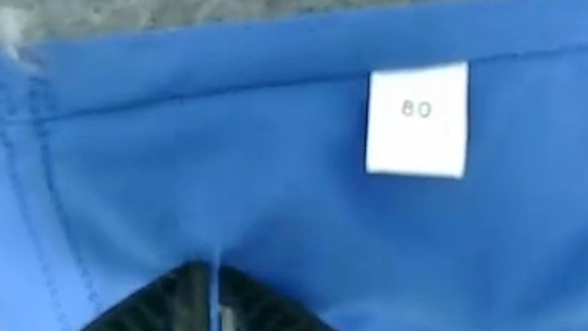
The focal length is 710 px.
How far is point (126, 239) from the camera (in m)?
0.12
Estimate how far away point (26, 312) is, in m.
0.12
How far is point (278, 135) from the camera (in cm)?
11.3
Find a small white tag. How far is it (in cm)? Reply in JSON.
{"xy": [416, 119], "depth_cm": 10.9}
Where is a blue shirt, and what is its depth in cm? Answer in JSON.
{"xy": [539, 262], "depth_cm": 11.8}
